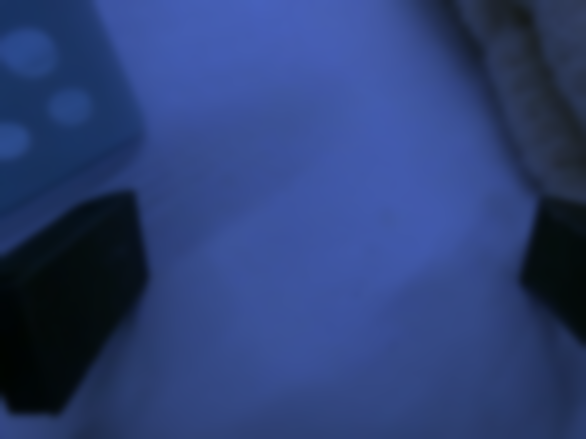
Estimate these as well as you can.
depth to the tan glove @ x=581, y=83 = 8.3 cm.
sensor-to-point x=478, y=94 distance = 12.2 cm.
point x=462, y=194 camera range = 10.7 cm.
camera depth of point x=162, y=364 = 8.9 cm.
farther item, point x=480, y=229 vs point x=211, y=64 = Point x=211, y=64.
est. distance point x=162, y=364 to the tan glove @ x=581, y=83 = 11.0 cm.
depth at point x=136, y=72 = 12.6 cm.
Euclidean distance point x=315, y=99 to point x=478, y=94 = 5.1 cm.
